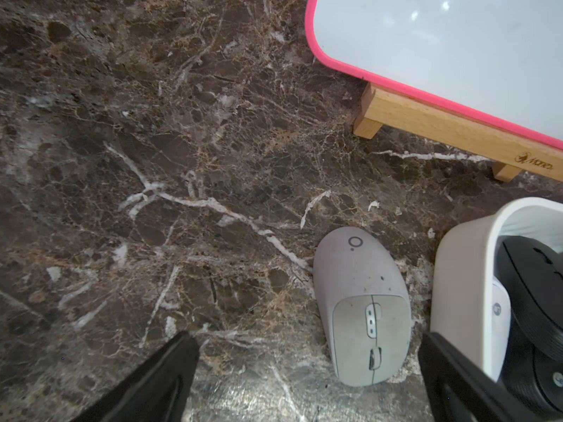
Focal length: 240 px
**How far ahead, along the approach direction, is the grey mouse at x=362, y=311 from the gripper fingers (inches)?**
1.9 in

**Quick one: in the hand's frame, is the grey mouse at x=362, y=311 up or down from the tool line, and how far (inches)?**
down by 1.5 in

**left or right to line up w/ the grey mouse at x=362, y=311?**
right

